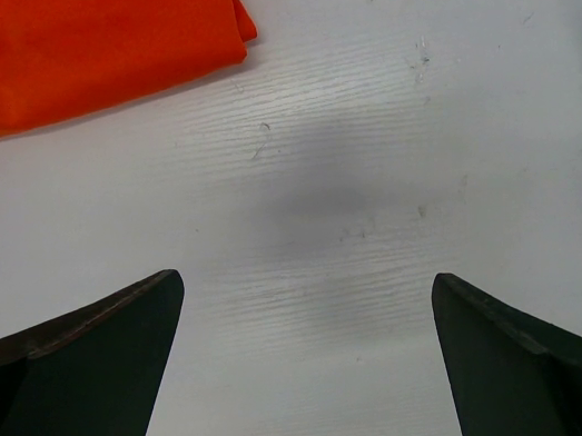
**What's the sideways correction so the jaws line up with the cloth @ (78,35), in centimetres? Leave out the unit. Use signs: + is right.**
-11.4

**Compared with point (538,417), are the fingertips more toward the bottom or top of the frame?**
top

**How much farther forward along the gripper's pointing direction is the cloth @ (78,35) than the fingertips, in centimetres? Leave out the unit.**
12.5

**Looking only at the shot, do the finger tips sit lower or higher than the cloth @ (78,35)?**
lower

